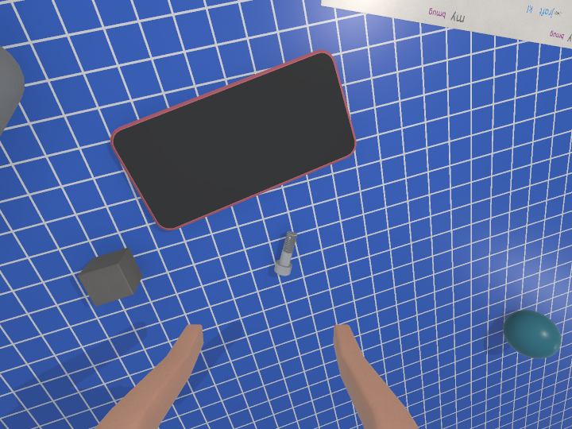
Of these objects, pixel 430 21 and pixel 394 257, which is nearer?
pixel 430 21

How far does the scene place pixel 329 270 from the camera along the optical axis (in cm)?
24.4

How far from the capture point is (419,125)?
0.221m

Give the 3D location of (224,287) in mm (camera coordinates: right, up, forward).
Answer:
(-46, -55, 229)

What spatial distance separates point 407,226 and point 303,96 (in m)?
0.134

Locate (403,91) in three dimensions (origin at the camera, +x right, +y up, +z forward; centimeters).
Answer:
(8.2, 8.5, 21.0)

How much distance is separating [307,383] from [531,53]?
1.047 ft

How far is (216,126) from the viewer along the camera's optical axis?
185 millimetres

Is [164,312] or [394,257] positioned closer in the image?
[164,312]

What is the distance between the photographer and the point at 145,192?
18.8 centimetres

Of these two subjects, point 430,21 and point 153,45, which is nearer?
point 153,45

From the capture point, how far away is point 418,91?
213 mm

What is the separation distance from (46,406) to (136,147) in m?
0.212

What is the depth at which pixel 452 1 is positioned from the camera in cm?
19.8

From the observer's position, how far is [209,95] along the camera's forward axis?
0.179 meters

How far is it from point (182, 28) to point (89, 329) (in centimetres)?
20.9

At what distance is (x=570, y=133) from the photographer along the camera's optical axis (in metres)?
0.251
